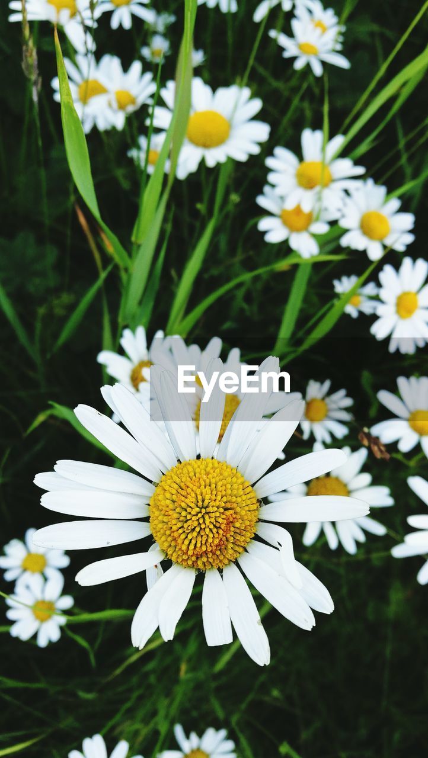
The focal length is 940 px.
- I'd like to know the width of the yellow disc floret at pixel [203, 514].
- 1.7 cm
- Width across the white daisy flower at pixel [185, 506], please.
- 4.8 cm
